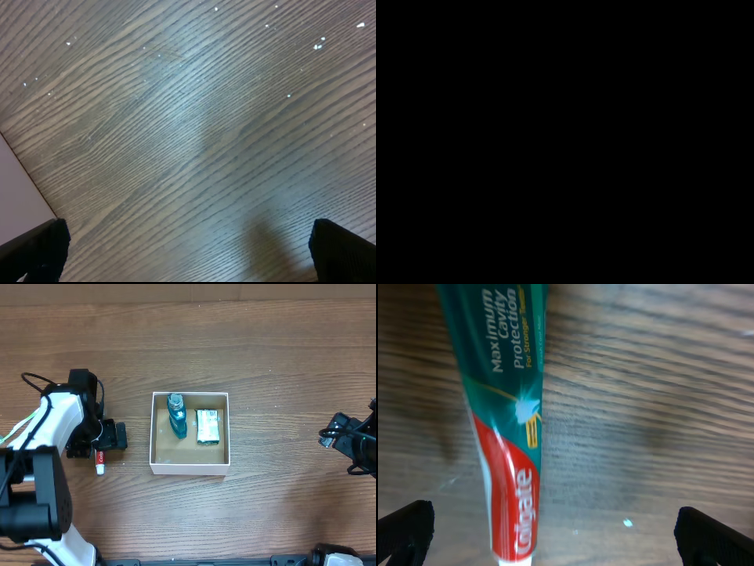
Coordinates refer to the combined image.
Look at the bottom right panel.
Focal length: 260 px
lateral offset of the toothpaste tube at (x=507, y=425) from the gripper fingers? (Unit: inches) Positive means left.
0.5
